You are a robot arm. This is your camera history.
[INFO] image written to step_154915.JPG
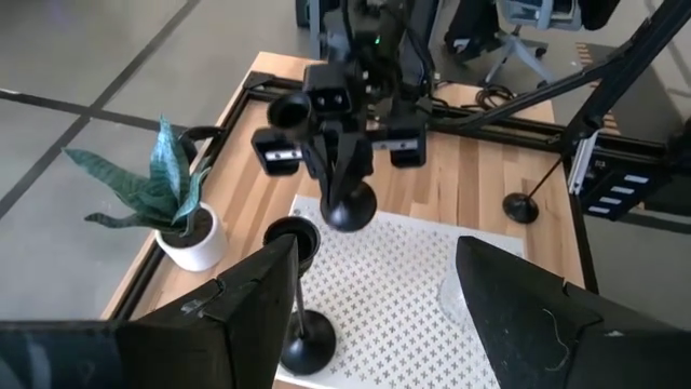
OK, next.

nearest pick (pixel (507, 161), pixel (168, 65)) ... pixel (507, 161)
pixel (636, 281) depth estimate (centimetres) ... 155
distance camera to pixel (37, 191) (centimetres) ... 166
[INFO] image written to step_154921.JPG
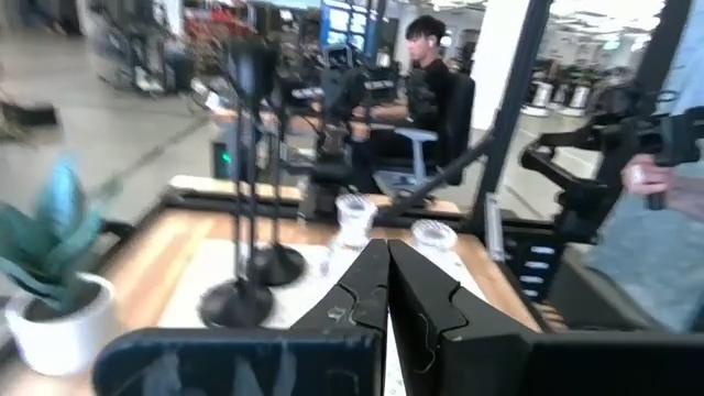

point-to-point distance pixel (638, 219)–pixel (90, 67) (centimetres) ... 662
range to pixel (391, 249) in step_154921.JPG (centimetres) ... 10
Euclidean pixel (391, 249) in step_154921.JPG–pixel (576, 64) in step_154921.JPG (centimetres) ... 469
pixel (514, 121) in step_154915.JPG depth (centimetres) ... 80
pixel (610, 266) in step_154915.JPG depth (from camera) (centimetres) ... 158
